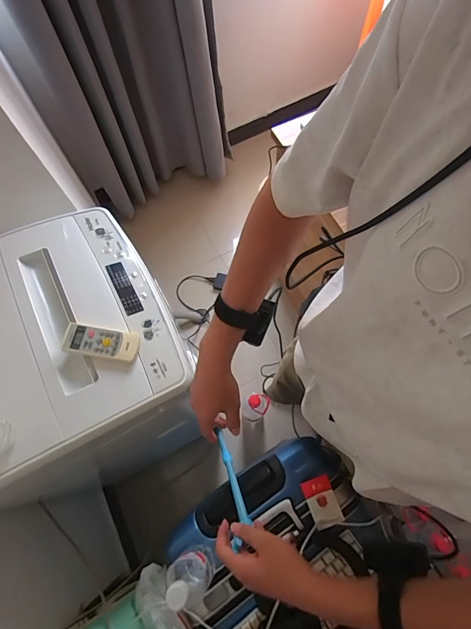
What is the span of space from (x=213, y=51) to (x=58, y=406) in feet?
4.976

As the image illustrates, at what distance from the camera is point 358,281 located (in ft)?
1.052

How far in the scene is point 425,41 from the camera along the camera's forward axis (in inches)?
8.69

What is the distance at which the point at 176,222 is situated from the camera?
2.024 metres

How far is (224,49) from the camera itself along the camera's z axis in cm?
155.2

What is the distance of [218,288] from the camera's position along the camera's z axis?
1.698 meters

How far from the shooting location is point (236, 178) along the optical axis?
2.080 meters

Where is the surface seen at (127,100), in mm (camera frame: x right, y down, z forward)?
(-469, -933, 1546)

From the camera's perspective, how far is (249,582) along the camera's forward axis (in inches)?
17.29

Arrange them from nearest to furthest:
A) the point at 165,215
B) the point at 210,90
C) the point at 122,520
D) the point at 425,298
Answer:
1. the point at 425,298
2. the point at 122,520
3. the point at 210,90
4. the point at 165,215

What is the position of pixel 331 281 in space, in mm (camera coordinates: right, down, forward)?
(144, -49, 529)

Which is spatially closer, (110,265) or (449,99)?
(449,99)

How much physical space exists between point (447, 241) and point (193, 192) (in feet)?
6.368

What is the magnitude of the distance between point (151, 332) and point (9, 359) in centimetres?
27.3

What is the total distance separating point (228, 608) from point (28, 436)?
1.661 ft

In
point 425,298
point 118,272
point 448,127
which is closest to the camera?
point 448,127

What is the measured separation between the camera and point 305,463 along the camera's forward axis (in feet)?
2.594

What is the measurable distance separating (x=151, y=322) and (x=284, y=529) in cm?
50.4

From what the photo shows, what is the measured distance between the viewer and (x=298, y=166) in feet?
1.226

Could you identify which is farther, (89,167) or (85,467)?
(89,167)

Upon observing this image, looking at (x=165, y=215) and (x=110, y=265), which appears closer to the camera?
(x=110, y=265)

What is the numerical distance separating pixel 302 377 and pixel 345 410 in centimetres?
19.2

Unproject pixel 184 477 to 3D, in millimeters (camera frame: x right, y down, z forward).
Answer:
(-201, 641, 1394)
